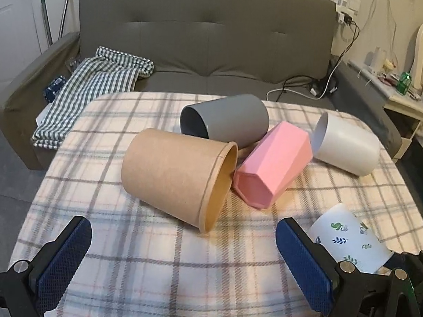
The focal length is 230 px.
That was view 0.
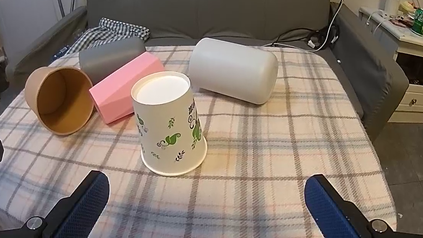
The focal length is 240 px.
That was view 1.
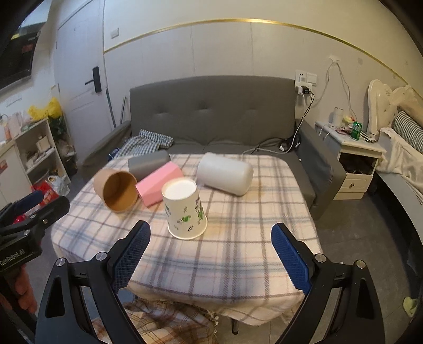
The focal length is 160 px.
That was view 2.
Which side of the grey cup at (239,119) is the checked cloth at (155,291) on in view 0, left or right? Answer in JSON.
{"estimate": "left"}
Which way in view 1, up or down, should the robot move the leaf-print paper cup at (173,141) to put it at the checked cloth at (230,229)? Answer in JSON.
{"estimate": "down"}
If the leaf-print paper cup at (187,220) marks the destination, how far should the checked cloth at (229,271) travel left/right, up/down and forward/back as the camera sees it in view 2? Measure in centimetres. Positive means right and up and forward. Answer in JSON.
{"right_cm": -6.2, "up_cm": 6.9, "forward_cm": 3.2}
